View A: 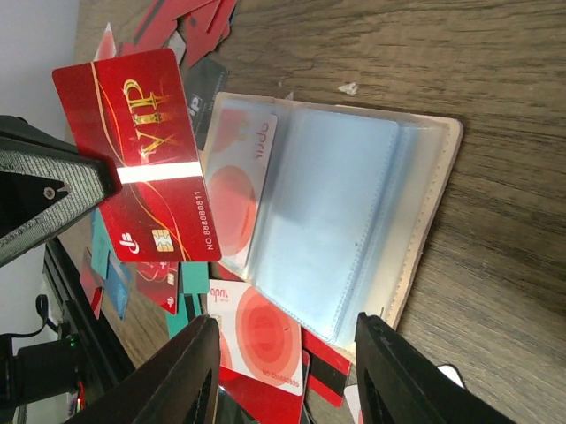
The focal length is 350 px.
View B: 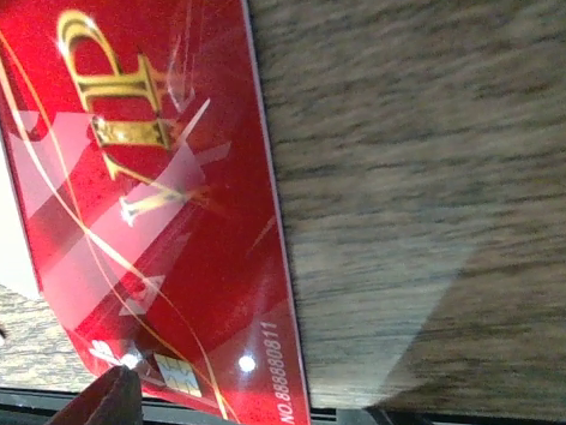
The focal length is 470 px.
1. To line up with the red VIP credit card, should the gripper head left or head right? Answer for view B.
left
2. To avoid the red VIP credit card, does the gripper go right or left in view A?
right
